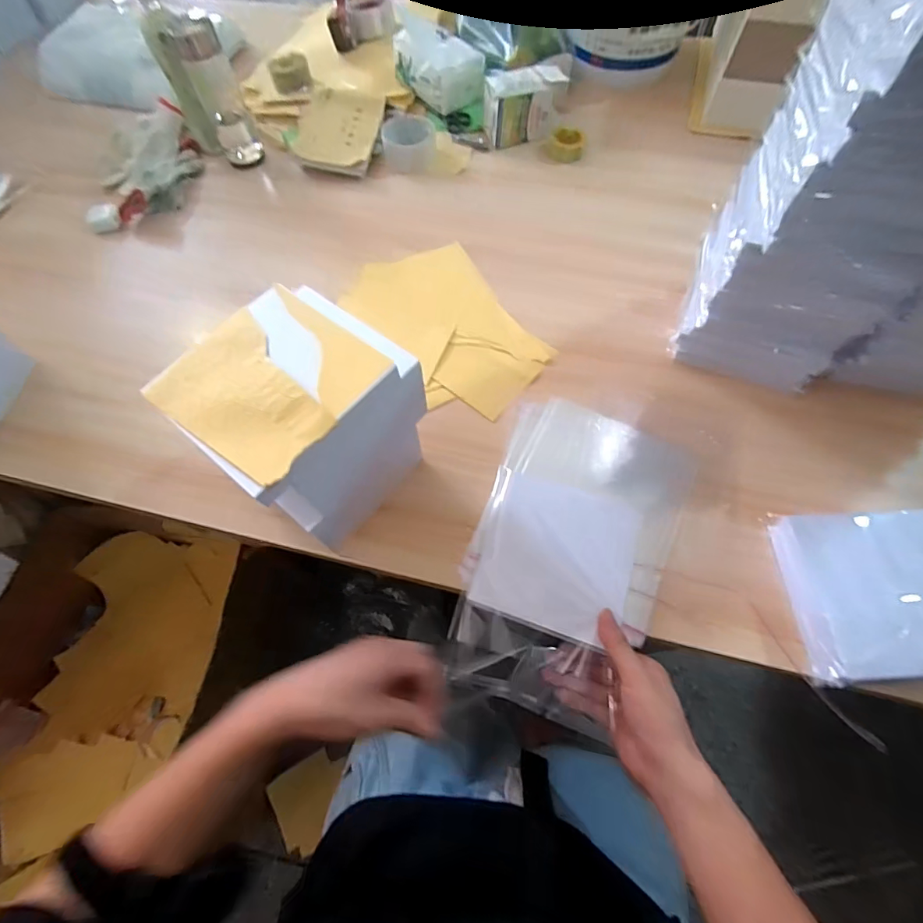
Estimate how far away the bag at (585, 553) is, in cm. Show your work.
Endpoints: (614, 420), (518, 707)
Real span ≈ 32.8 cm
Span in the image = √((614 − 518)² + (707 − 420)²) = 303 px
Focal length ≈ 450 px
Distance from the camera = focal length × real span ÷ span in the image = 450 × 32.8 ÷ 303 = 48.7 cm
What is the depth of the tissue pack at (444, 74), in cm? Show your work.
Endpoints: (439, 28), (439, 115)
Real span ≈ 16.0 cm
Span in the image = 115 − 28 = 87 px
Distance from the camera = focal length × real span ÷ span in the image = 450 × 16.0 ÷ 87 = 82.8 cm
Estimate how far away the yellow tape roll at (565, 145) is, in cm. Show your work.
Endpoints: (546, 145), (584, 145)
Real span ≈ 6.7 cm
Span in the image = 584 − 546 = 38 px
Distance from the camera = focal length × real span ÷ span in the image = 450 × 6.7 ÷ 38 = 79.3 cm
